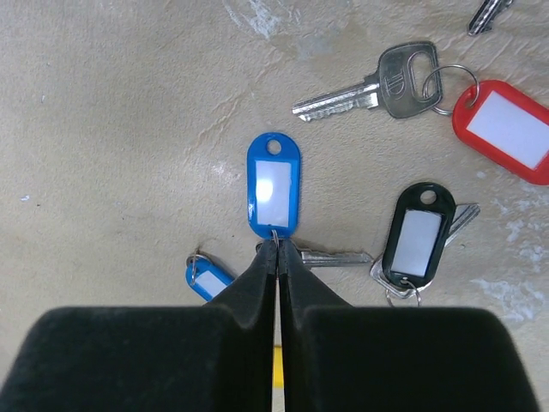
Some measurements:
Told to pick the object farther right in the photo, which should the robot choose: the black-rimmed tag at [422, 219] or the red-tagged key at [506, 126]? -> The red-tagged key.
Which side of the black-rimmed tag at [422, 219], left or right as the camera sees it, would you poke so that it slides farther from the red-tagged key at [506, 126]? -> Right.
